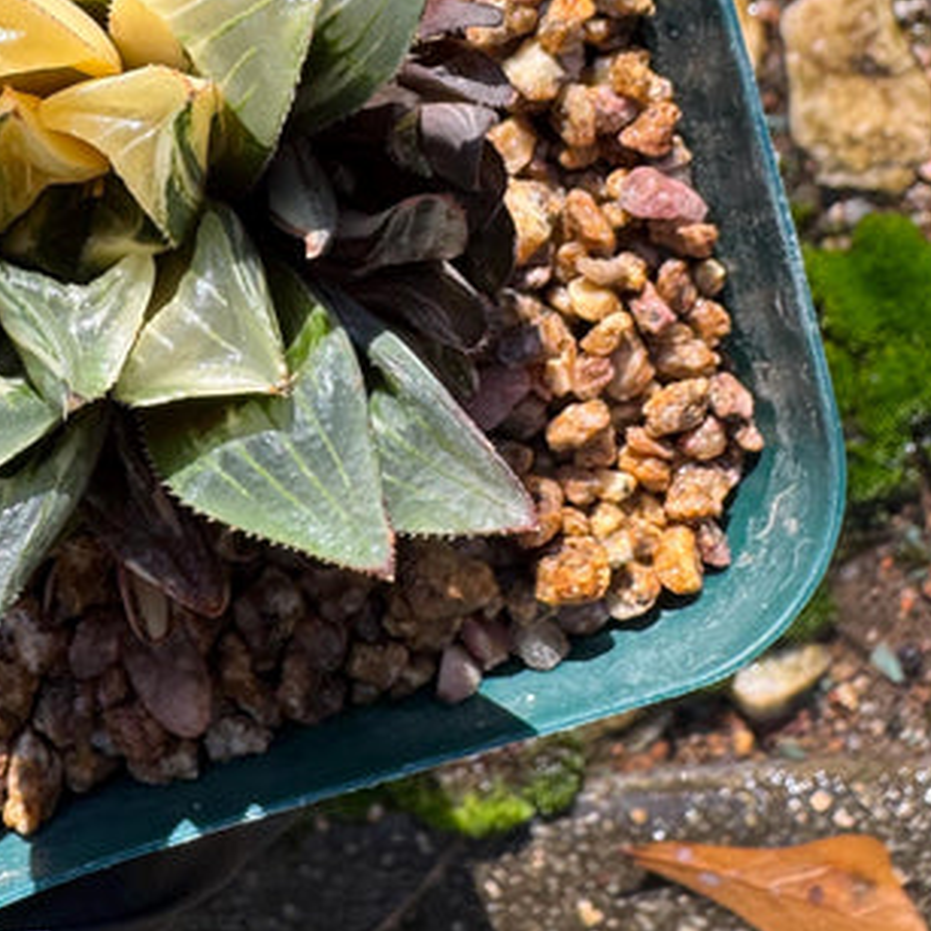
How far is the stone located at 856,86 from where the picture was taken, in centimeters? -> It's 33 cm away.
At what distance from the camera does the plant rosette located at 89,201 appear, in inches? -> It's about 9 in away.
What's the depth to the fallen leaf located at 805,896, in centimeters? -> Maybe 33 cm.
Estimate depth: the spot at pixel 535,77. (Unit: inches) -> The depth is 11 in.
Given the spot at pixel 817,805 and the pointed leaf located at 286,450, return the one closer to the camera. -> I'd say the pointed leaf located at 286,450.
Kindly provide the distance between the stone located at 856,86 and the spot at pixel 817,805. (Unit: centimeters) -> About 9 cm, straight-line.
